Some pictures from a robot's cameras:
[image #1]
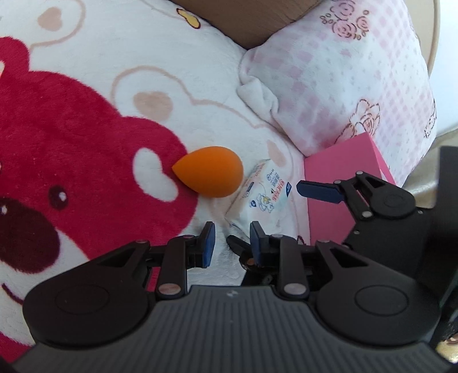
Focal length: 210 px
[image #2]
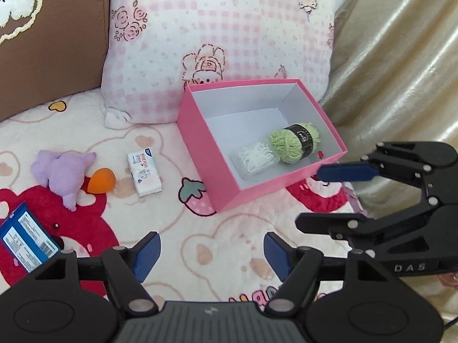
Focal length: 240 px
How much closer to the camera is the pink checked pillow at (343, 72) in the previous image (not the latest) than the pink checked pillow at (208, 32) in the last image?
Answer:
16.1 cm.
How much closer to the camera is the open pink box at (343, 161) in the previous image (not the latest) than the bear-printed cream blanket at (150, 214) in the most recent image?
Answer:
13.6 cm.
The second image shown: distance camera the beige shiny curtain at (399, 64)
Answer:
About 53.8 cm.
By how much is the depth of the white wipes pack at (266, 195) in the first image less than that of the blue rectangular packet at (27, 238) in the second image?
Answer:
8.8 cm.
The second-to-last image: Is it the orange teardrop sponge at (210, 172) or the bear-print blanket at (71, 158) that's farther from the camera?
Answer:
The orange teardrop sponge.
